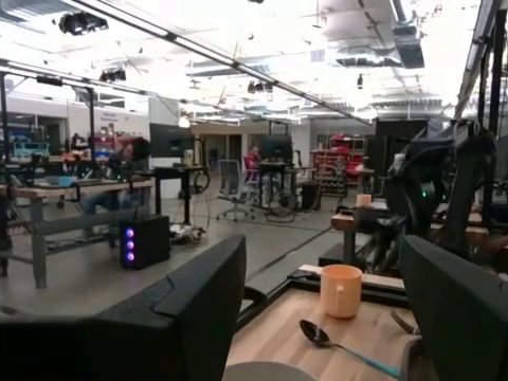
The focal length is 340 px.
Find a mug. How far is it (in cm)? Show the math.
Pixel: (341, 275)
Opposite edges: (340, 265), (340, 318)
Apparent size = 318 − 265 = 53 px
Real size ≈ 11.2 cm
Distance = focal length × real size / apparent size = 340 × 11.2 / 53 = 71.8 cm
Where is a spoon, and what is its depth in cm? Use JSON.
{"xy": [314, 333], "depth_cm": 61.1}
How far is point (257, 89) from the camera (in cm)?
569.6
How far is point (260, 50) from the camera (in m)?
5.264
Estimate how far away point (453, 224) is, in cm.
71.6
